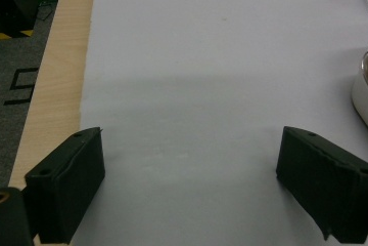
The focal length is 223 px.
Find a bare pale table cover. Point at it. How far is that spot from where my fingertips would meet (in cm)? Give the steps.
Where the fingertips would meet: pixel (191, 137), depth ≈ 11.4 cm
Bare pale table cover: pixel (201, 102), depth ≈ 12.2 cm
Forward = object depth − fingertip depth = 12.2 − 11.4 = 0.8 cm
Right of the fingertips ≈ 0.6 cm
Down from the fingertips ≈ -1.9 cm
Straight-line distance = √(forward² + right² + down²) = √(0.8² + 0.6² + (-1.9)²) = 2.1 cm
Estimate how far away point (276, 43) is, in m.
0.143
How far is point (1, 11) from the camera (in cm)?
109.6
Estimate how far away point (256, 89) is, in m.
0.125
